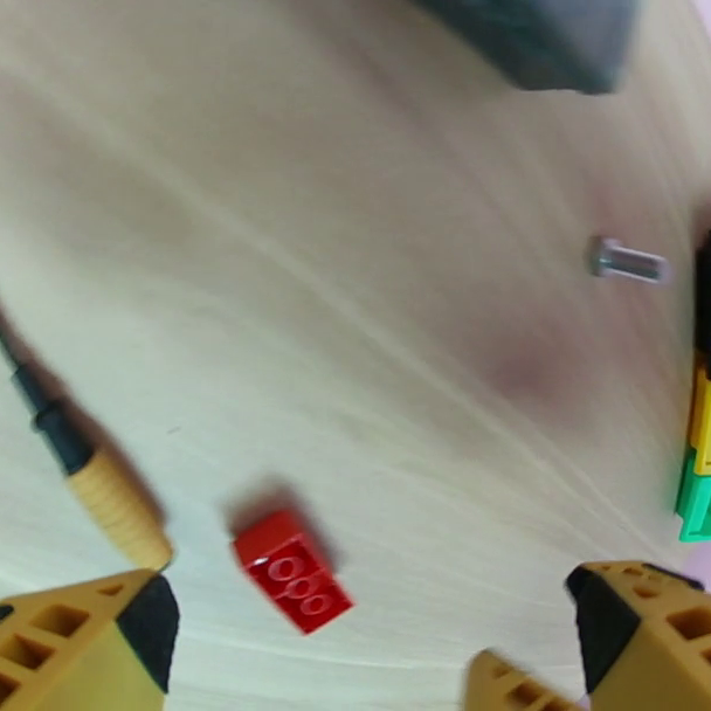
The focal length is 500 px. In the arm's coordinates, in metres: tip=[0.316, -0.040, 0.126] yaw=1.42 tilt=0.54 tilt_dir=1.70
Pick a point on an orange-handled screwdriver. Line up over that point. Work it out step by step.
Orange-handled screwdriver: pixel (112, 508)
Spot straight below the gripper: (227, 401)
Gap right in the picture ≈ -0.055 m
Gap up in the picture ≈ -0.026 m
Picture right, in the arm's axes = (cos(yaw), sin(yaw)) = (cos(1.42), sin(1.42)) = (0.150, 0.989)
Picture up, in the arm's axes = (-sin(yaw), cos(yaw)) = (-0.989, 0.150)
Move = gap right · picture right + gap up · picture up = -0.055 · (0.150, 0.989) + (-0.026) · (-0.989, 0.150) = (0.017, -0.058) m
New position = tip + move = (0.316, -0.040) + (0.017, -0.058) = (0.333, -0.098) m
Length of the move = √(0.017² + (-0.058)²) = 0.060 m
Already lined up (within 0.02 m)? 0.060 ≥ 0.02, so no
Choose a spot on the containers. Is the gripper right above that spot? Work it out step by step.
Containers: pixel (709, 415)
Spot straight below the gripper: (227, 401)
Gap right in the picture ≈ 0.407 m
Gap up in the picture ≈ -0.091 m
Picture right, in the arm's axes = (cos(yaw), sin(yaw)) = (cos(1.42), sin(1.42)) = (0.150, 0.989)
Picture up, in the arm's axes = (-sin(yaw), cos(yaw)) = (-0.989, 0.150)
Move = gap right · picture right + gap up · picture up = 0.407 · (0.150, 0.989) + (-0.091) · (-0.989, 0.150) = (0.151, 0.389) m
New position = tip + move = (0.316, -0.040) + (0.151, 0.389) = (0.467, 0.349) m
Length of the move = √(0.151² + 0.389²) = 0.417 m
Lined up (within 0.02 m)? 0.417 ≥ 0.02, so no
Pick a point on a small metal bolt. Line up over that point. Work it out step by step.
Small metal bolt: pixel (625, 260)
Spot straight below the gripper: (227, 401)
Gap right in the picture ≈ 0.213 m
Gap up in the picture ≈ 0.052 m
Picture right, in the arm's axes = (cos(yaw), sin(yaw)) = (cos(1.42), sin(1.42)) = (0.150, 0.989)
Picture up, in the arm's axes = (-sin(yaw), cos(yaw)) = (-0.989, 0.150)
Move = gap right · picture right + gap up · picture up = 0.213 · (0.150, 0.989) + 0.052 · (-0.989, 0.150) = (-0.019, 0.218) m
New position = tip + move = (0.316, -0.040) + (-0.019, 0.218) = (0.297, 0.178) m
Length of the move = √((-0.019)² + 0.218²) = 0.219 m
Already lined up (within 0.02 m)? 0.219 ≥ 0.02, so no
